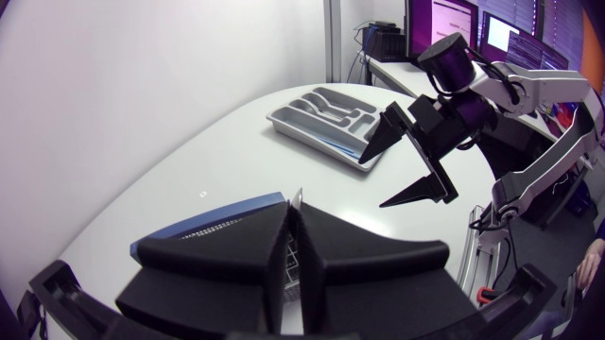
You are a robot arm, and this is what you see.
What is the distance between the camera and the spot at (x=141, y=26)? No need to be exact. 0.43 m
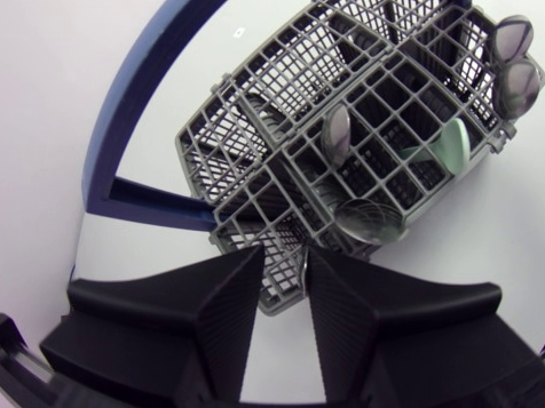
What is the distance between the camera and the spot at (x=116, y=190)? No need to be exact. 0.10 m
